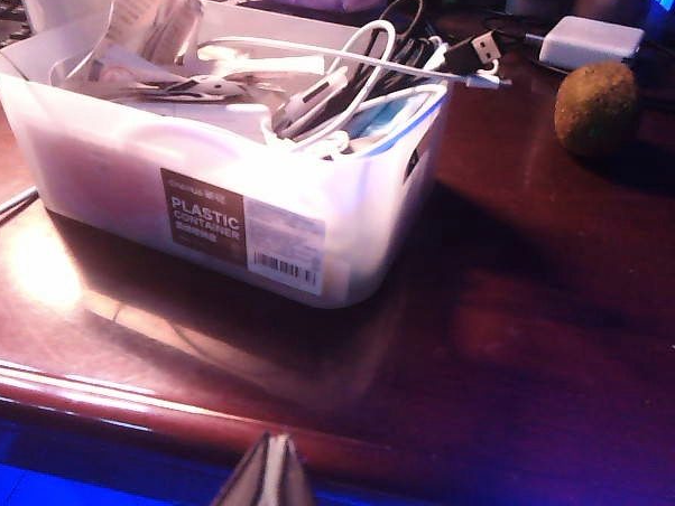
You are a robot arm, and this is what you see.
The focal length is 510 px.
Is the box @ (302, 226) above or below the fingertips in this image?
The box @ (302, 226) appears above the fingertips in the image.
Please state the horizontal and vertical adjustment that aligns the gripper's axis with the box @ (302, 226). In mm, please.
You'd move 2 millimetres to the left and 23 millimetres down.
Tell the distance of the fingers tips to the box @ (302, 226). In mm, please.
Close to 132 millimetres.
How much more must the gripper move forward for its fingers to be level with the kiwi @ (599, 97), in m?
About 0.270 metres along the axis.
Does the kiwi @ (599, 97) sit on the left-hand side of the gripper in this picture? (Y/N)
N
